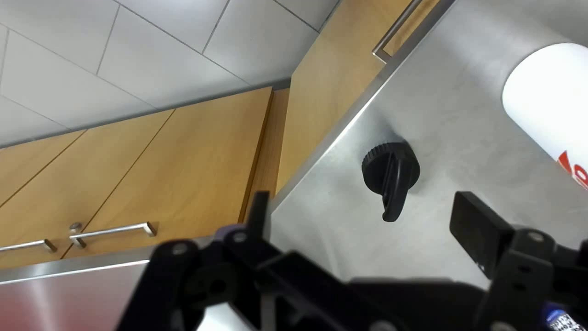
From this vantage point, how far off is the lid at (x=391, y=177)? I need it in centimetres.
roughly 40.0 centimetres

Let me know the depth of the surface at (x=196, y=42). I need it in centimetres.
roughly 125.4 centimetres

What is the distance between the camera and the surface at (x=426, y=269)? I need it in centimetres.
roughly 55.0 centimetres

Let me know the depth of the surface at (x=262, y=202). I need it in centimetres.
roughly 14.2 centimetres

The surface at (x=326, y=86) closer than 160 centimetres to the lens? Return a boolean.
true

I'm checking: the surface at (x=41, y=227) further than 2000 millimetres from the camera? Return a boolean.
false

